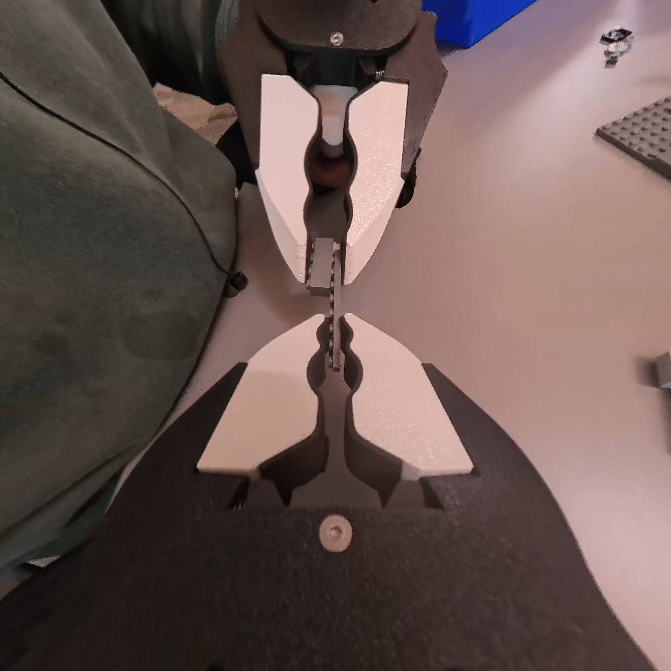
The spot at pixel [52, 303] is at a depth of 137 mm.
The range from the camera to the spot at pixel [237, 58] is 125 mm.
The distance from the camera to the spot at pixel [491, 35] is 306 mm.
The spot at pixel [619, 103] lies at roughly 225 mm from the camera.
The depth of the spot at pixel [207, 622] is 40 mm.
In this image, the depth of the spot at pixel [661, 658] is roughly 107 mm.
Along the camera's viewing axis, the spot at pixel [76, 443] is 154 mm out.
